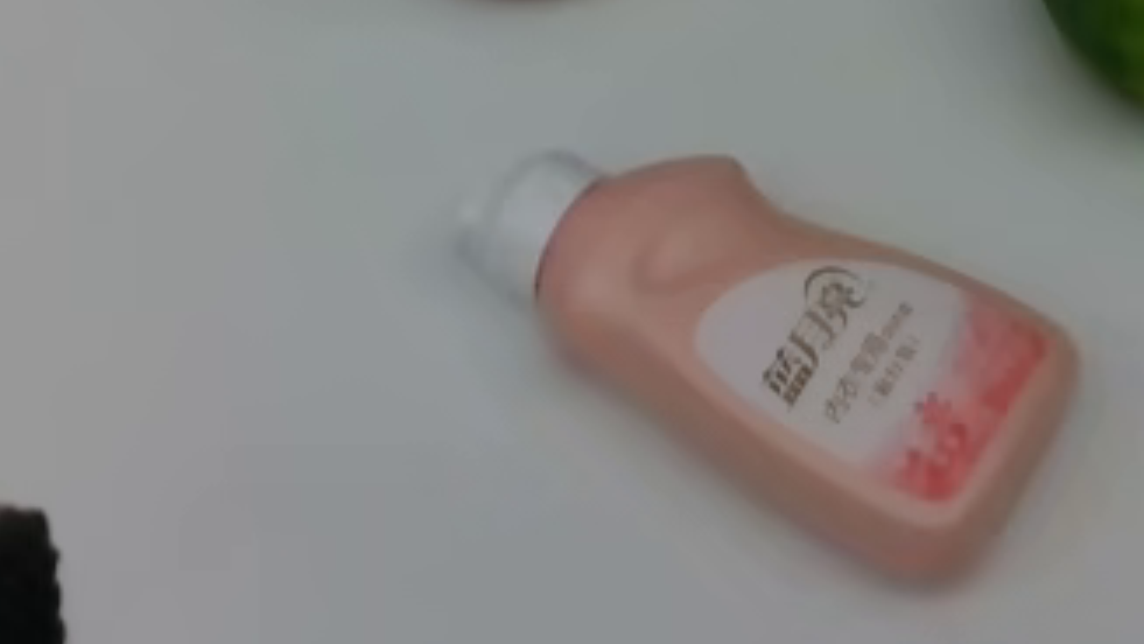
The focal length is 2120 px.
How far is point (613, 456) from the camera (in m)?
0.402
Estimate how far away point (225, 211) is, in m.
0.434
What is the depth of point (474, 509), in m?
0.395
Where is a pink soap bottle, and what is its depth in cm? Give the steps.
Location: (855, 379)
Edge pixels: (508, 178), (1028, 482)
Apparent span = √((1028 - 508)² + (482 - 178)²) = 602 px
True span ≈ 11.2 cm
Distance = focal length · true span / apparent span = 2120 · 11.2 / 602 = 39.4 cm
